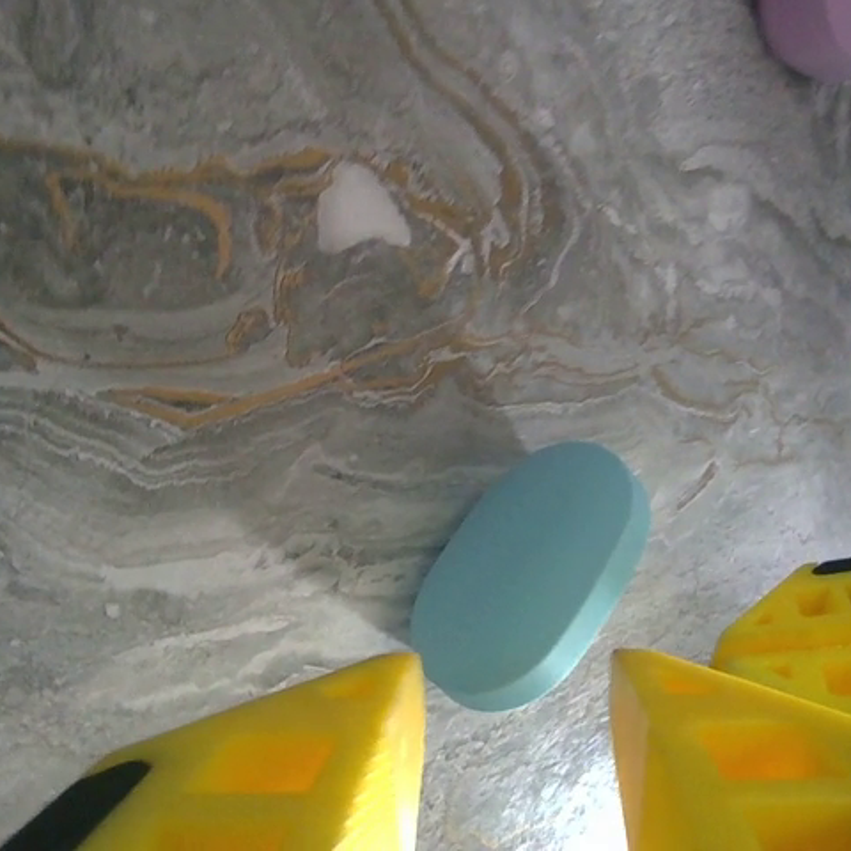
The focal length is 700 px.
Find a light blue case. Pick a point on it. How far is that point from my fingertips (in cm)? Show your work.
Where the fingertips would meet: pixel (513, 688), depth: about 9.3 cm
Light blue case: pixel (520, 593), depth: about 13.6 cm
Ahead = object depth - fingertip depth = 13.6 - 9.3 = 4.3 cm
Right of the fingertips: about 0.2 cm
Down from the fingertips: about -0.2 cm
Total distance = sqrt(ahead^2 + right^2 + down^2) = sqrt(4.3^2 + 0.2^2 + (-0.2)^2) = 4.3 cm
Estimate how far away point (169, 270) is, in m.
0.122
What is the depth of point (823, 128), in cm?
25.4
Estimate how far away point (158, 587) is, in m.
0.130
